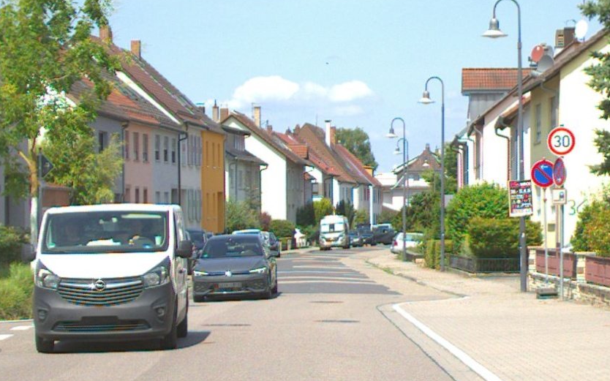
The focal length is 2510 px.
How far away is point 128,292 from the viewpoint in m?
32.7

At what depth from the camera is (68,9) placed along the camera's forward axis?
162 feet

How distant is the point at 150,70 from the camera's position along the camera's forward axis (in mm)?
49904

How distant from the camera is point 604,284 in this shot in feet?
166

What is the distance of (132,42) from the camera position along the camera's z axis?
49.9 meters
